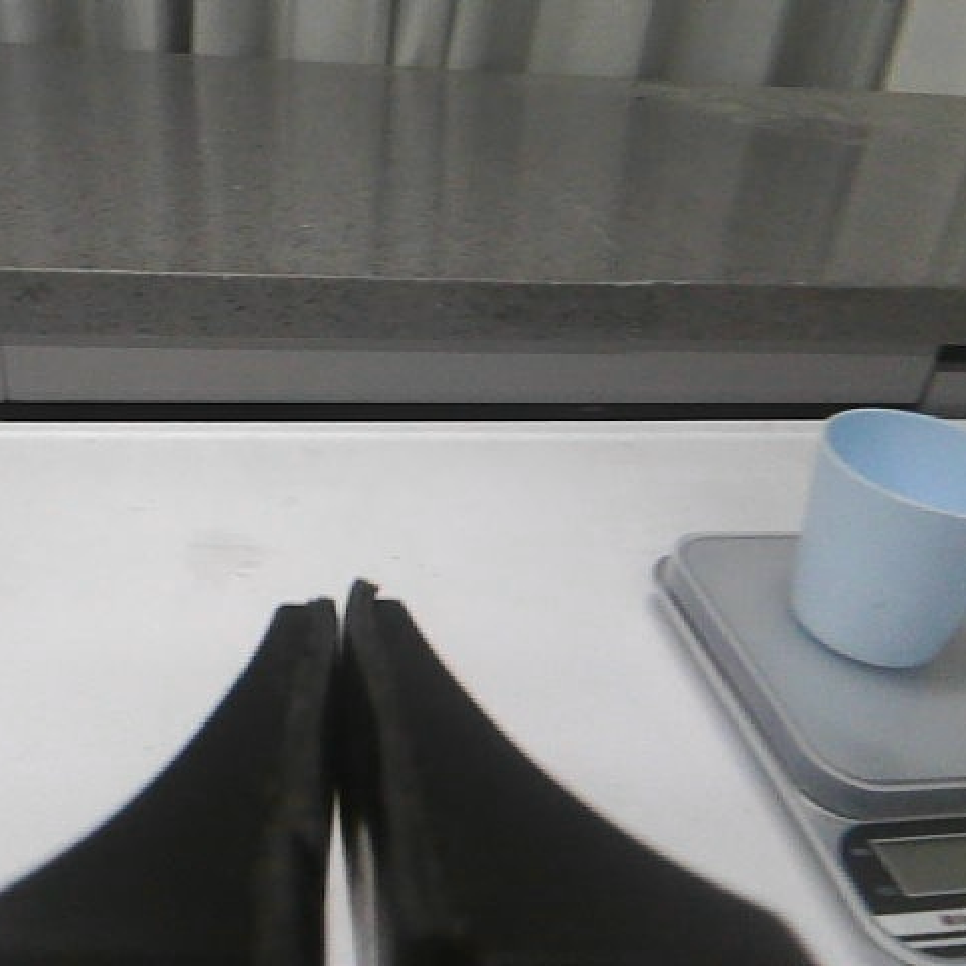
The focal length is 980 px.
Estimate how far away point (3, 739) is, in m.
0.379
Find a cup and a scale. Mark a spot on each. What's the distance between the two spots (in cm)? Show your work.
Cup: at (888, 552), depth ≈ 36.1 cm
Scale: at (866, 749), depth ≈ 35.8 cm
Difference in the image plane ≈ 7.1 cm
Depth difference = 36.1 - 35.8 = 0.3 cm
Straight-line distance = √(difference in the image plane² + depth difference²) = √(7.1² + 0.3²) = 7.1 cm
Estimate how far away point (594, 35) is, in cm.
115.3
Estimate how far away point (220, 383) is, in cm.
59.4
